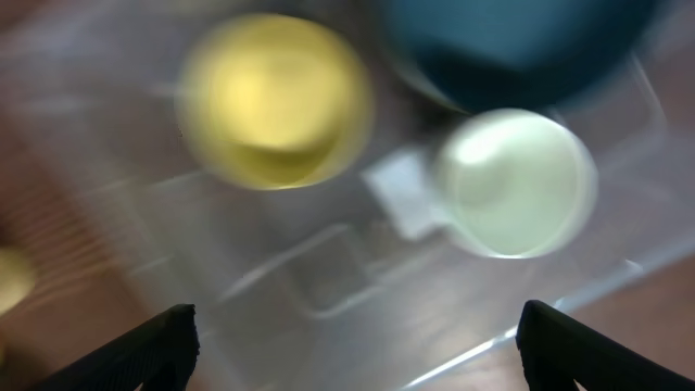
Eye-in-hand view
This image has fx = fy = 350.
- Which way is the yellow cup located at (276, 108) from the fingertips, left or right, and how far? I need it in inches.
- From here, 2.3 in left.
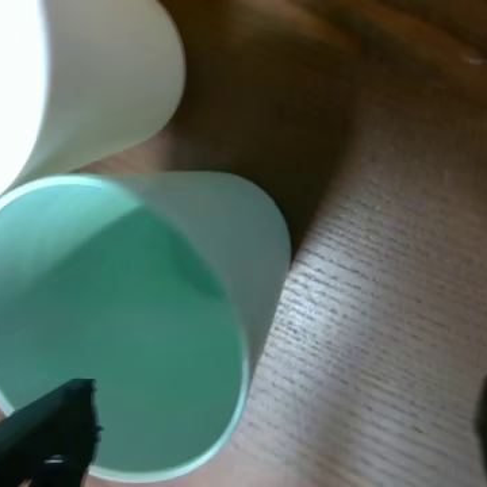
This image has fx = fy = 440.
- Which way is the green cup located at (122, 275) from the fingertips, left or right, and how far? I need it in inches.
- From here, 2.1 in left.
